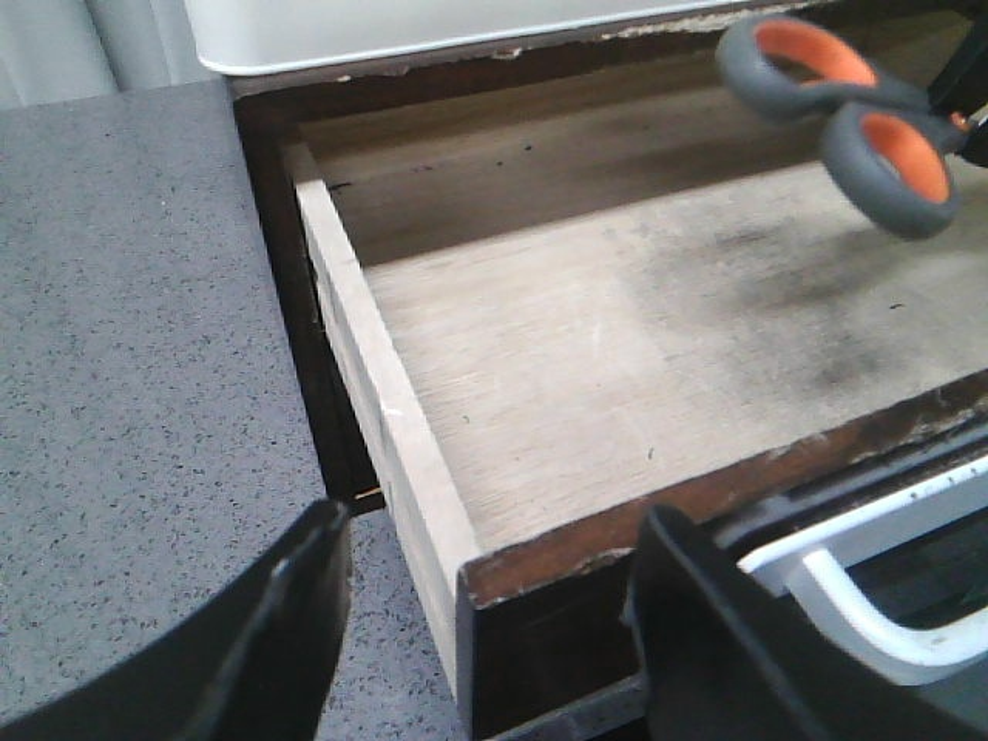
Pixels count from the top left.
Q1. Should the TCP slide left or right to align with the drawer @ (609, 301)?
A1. right

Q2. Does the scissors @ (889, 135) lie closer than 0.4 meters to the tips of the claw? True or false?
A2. true

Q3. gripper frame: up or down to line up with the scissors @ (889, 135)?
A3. up

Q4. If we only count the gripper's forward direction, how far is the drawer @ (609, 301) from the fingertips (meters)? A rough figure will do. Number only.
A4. 0.19

